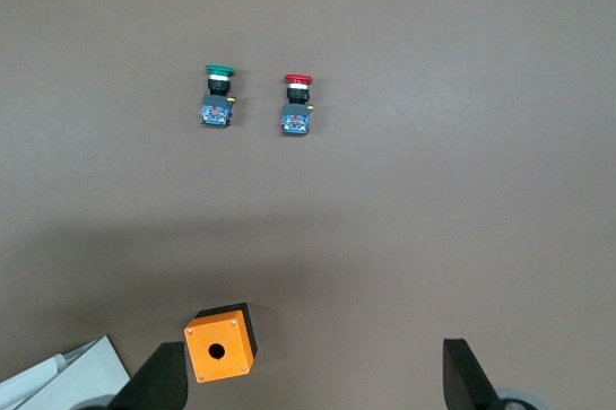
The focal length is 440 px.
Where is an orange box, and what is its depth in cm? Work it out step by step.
Position in the image: (219, 334)
Opposite edges: (214, 309), (228, 376)
Span in the image = √((228 − 214)² + (376 − 309)²) = 68 px
Physical span ≈ 9.3 cm
Depth = focal length × physical span ÷ span in the image = 440 × 9.3 ÷ 68 = 60.2 cm
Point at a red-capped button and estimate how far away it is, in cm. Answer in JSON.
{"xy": [294, 79], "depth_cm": 57.4}
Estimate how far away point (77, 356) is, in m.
0.61
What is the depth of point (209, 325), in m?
0.57
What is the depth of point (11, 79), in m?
0.60
